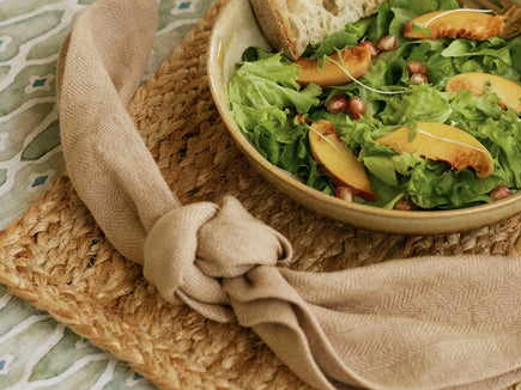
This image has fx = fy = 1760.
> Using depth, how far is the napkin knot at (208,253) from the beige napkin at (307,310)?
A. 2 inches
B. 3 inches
A.
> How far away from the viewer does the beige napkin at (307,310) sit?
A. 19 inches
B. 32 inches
B.
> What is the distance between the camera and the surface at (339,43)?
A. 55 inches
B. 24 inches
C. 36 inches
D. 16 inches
C.
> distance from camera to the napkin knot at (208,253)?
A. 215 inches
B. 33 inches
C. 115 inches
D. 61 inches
B.
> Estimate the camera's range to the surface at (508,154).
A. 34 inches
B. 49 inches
A.
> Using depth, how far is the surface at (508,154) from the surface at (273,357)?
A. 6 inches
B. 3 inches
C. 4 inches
A.
